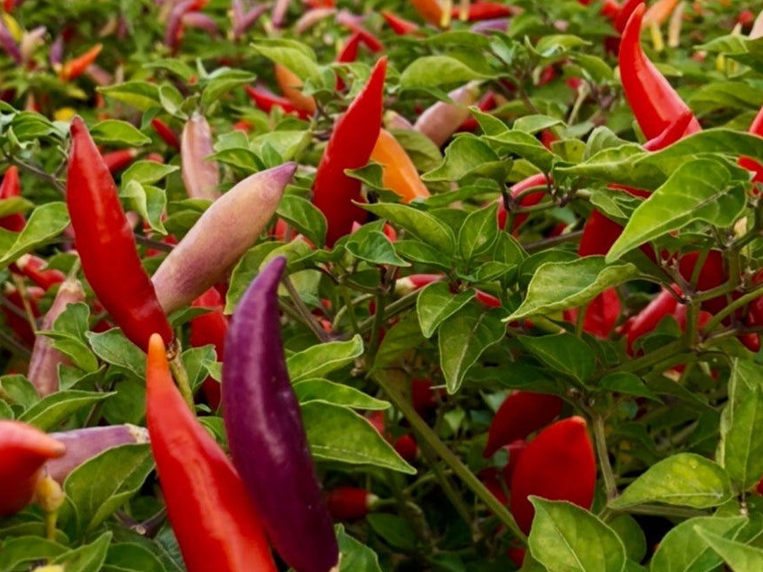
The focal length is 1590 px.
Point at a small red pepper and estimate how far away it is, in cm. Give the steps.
Pixel: (110, 244)
Opposite edges: (71, 122), (146, 348)
Span in pixels = √((146 - 71)² + (348 - 122)²) = 238 px
True span ≈ 5.2 cm
Depth = focal length · true span / span in pixels = 1590 · 5.2 / 238 = 34.7 cm
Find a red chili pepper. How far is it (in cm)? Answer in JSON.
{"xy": [215, 523], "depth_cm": 30.1}
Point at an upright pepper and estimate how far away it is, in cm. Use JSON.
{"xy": [275, 436], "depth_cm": 29.5}
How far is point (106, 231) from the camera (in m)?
0.35
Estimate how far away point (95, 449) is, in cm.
33.1
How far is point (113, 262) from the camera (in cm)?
34.8
